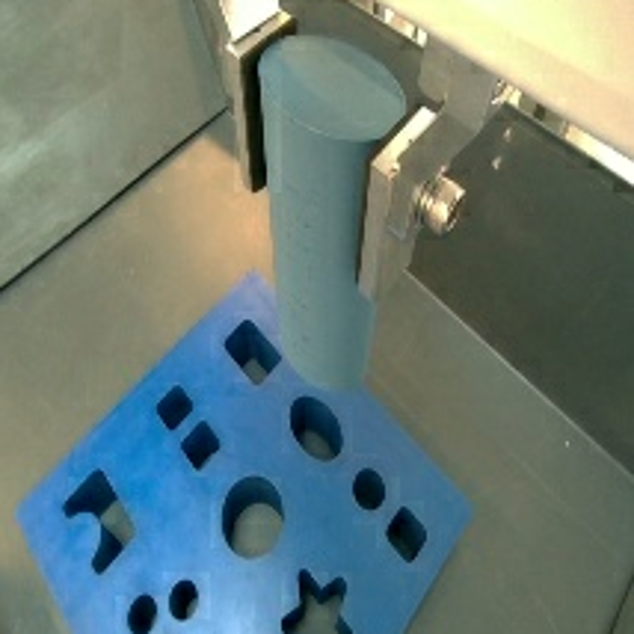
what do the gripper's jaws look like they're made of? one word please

metal

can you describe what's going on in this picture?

a gripper is holding a tall, rounded grey-blue peg between its two jaws. below it is a blue board with holes cut in various shapes, including ovals, small squares and a star. the board rests on a plain, dull surface with dark panels around it.

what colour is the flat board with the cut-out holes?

bright blue

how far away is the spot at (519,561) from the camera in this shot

356 mm

